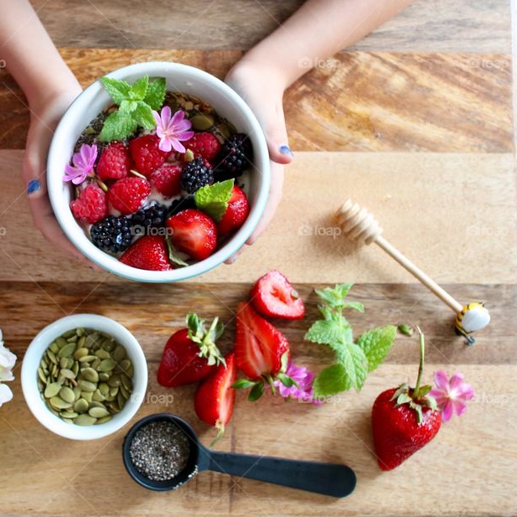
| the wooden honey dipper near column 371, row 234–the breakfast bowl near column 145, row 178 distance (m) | 0.157 |
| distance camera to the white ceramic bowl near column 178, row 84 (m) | 0.625 |
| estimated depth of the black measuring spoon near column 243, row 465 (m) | 0.668 |
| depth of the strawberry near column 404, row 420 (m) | 0.655 |
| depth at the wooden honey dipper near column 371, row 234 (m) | 0.673 |
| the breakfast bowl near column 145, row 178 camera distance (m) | 0.613 |
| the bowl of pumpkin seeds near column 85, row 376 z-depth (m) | 0.669 |
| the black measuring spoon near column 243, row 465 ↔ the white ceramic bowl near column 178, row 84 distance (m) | 0.238 |
